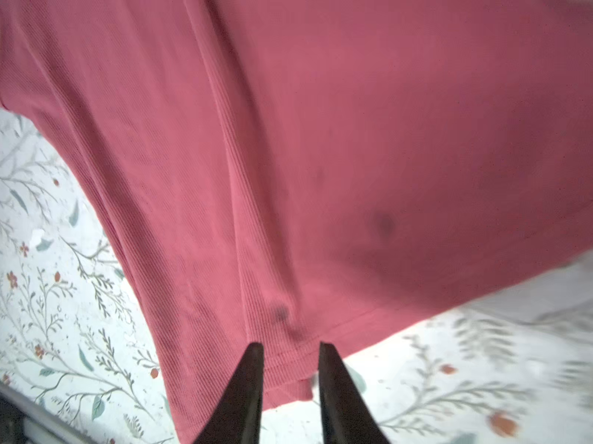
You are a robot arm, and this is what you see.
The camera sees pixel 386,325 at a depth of 0.14 m.
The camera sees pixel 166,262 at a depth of 0.18 m.
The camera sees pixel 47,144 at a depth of 0.21 m.
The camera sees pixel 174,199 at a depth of 0.17 m.
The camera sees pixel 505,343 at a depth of 0.12 m.
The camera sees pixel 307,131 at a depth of 0.13 m.
